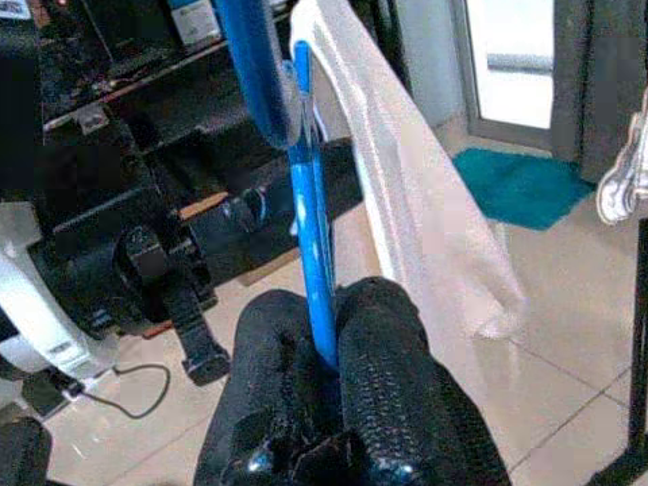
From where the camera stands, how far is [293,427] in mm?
62

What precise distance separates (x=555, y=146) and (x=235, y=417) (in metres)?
1.531

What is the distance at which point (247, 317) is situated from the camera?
8.6 cm

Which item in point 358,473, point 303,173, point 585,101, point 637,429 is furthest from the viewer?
point 585,101

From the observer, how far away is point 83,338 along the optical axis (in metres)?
0.144

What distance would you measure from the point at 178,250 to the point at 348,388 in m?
0.089

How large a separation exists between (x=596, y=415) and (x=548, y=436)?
0.314 feet

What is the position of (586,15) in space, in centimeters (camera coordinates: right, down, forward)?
(57.0, -49.4, 123.1)

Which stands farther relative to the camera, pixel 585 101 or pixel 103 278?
pixel 585 101

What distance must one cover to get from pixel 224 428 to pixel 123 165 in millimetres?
100

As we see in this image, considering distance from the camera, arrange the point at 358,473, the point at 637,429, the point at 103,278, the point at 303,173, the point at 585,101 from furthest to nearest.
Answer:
the point at 585,101 → the point at 637,429 → the point at 103,278 → the point at 303,173 → the point at 358,473

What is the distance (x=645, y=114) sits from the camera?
0.443 meters

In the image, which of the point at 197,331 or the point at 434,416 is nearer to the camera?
the point at 434,416

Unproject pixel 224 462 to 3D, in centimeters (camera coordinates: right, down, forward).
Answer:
(-1.1, 2.5, 6.0)

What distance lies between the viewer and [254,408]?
6.5 centimetres

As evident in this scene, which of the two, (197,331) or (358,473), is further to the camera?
(197,331)

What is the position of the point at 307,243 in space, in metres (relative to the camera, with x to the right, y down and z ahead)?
(-0.003, 0.000, 0.087)

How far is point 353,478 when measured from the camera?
0.200 feet

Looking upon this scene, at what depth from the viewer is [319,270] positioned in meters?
0.084

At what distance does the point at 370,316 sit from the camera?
0.262 feet

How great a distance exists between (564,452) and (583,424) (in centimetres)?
7.1

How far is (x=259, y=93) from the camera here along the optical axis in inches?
2.48

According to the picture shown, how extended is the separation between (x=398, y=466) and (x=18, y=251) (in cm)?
11.2
